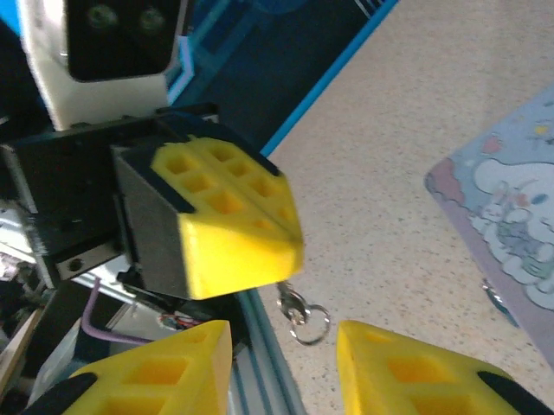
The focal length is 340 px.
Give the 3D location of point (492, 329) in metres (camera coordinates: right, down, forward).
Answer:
(0.152, 0.084, 0.238)

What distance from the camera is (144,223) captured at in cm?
11.9

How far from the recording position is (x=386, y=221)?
36.6 centimetres

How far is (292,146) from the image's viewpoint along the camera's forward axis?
0.638 metres

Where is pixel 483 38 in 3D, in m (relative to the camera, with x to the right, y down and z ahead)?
(0.250, -0.210, 0.408)

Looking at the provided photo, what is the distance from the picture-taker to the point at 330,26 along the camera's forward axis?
709mm

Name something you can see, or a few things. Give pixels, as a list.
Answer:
- key (293,304)

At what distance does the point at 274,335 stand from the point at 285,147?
37.7 cm

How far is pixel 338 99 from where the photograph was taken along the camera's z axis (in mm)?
601

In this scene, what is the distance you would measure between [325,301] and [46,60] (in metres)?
0.321

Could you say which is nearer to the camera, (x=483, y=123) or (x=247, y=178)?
(x=247, y=178)

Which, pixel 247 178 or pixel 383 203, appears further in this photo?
pixel 383 203

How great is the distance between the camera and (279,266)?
0.367 feet

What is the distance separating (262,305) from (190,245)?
35.6cm

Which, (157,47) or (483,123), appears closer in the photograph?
(157,47)

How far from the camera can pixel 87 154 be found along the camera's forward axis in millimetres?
124

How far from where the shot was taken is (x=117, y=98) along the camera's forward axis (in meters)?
0.139

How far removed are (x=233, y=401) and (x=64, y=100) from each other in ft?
1.211
